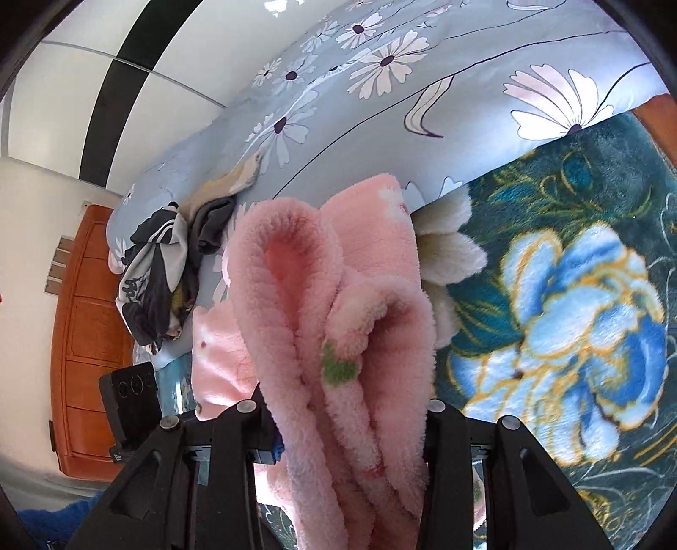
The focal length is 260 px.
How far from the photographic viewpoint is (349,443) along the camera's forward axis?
7.1 cm

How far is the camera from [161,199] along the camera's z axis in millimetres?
920

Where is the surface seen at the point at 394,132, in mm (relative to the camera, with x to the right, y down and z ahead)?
(48, -135, 188)

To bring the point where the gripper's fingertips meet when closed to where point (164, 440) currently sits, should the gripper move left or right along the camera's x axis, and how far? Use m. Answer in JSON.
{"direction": "left", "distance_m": 0.055}

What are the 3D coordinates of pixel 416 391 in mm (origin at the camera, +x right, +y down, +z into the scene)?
(25, 31, 75)

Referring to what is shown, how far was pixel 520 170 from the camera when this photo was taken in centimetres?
16.5

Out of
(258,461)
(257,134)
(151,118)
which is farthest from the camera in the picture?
(151,118)

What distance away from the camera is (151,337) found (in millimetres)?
499

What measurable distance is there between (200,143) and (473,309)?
4.326ft

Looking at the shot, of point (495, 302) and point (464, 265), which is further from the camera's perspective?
point (464, 265)

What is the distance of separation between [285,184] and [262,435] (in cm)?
28.9

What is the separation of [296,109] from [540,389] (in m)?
0.480

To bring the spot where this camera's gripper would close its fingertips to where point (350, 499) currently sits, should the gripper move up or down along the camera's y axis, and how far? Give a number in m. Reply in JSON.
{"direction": "down", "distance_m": 0.037}

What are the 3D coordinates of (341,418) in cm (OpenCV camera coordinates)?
(0.1, 3.8, 7.2)

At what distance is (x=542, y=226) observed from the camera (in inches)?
5.87

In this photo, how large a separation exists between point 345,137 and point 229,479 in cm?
28.1

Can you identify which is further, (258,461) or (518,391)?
(518,391)

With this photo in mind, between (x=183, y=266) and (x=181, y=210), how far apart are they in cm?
16.2

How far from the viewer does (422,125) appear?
0.170 m

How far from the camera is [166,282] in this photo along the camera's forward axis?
46.2cm

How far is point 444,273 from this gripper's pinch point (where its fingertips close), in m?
0.128

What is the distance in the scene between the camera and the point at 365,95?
0.233 m

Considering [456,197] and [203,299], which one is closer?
[456,197]

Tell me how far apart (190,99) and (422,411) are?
1.687 m

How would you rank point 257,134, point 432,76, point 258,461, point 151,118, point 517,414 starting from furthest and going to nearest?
point 151,118
point 257,134
point 432,76
point 517,414
point 258,461

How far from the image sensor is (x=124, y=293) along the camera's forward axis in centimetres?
51.4

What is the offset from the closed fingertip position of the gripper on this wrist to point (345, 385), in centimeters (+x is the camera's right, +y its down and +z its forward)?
(0.1, -0.9, -5.7)
